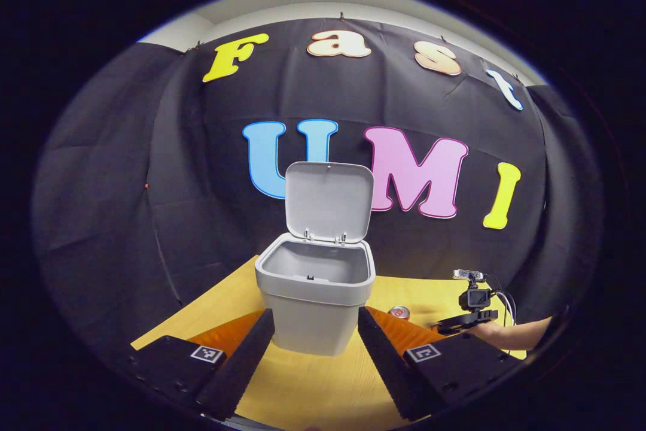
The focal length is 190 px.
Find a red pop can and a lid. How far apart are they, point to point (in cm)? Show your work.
Red pop can: pixel (398, 309), depth ≈ 42.8 cm
Lid: pixel (329, 187), depth ≈ 41.4 cm
Gap across the image ≈ 39.4 cm
Depth gap = 42.8 - 41.4 = 1.4 cm
Distance = sqrt(gap across the image^2 + depth gap^2) = sqrt(39.4^2 + 1.4^2) = 39.4 cm
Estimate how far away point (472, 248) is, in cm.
59.6
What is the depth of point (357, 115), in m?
0.497
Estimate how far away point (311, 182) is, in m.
0.414
